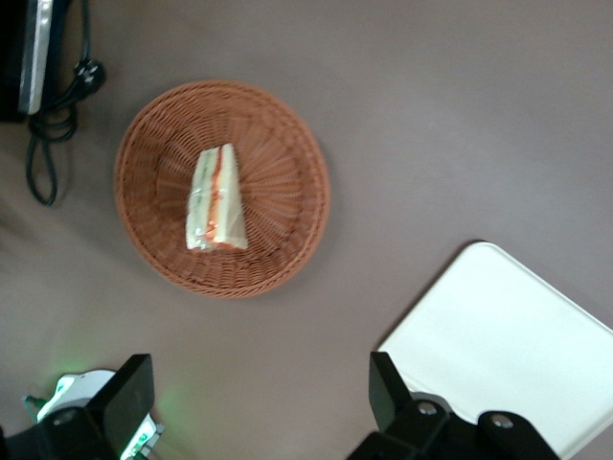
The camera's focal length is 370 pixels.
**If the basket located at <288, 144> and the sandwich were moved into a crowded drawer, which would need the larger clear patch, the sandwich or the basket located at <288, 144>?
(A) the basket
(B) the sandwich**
A

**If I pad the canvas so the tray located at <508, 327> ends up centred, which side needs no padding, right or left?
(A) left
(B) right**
A

